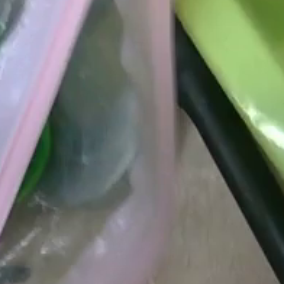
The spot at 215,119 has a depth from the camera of 0.173 m.
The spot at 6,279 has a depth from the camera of 0.215 m.
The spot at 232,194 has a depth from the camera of 0.181 m.
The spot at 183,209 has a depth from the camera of 0.188 m.
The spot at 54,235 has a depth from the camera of 0.206 m.
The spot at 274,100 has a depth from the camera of 0.115 m.
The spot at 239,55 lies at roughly 0.118 m from the camera.
